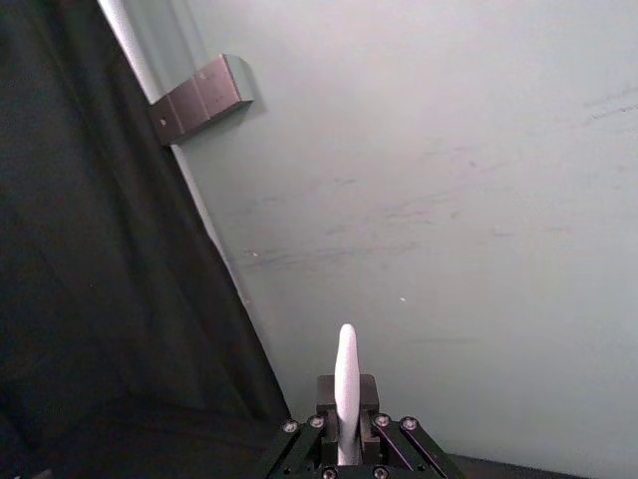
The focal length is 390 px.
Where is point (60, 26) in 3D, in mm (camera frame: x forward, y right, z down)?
(785, -521, -432)

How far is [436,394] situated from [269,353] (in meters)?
0.424

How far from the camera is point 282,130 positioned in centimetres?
74.0

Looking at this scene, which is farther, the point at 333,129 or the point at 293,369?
the point at 293,369

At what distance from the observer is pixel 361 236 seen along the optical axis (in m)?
0.734

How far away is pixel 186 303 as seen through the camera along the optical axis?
926 millimetres

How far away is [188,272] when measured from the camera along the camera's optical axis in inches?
36.11

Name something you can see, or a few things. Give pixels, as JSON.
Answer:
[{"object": "handle", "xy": [346, 374]}]

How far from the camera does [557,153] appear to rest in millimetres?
530

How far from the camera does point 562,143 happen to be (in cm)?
52.3

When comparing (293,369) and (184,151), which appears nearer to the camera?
(184,151)

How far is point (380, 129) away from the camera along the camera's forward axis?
64.4 cm

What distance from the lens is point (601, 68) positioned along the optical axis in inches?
18.73

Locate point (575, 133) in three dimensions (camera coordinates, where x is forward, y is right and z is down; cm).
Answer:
(51.2, 33.8, -14.1)

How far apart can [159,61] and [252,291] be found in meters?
0.550

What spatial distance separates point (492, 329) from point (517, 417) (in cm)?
18.0

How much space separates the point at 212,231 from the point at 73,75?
0.428m

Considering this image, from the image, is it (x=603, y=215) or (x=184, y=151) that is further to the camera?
(x=184, y=151)
